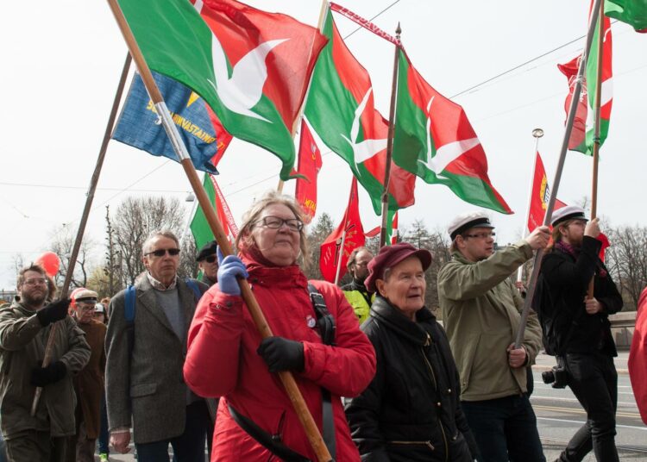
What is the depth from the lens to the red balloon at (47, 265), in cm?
750.4
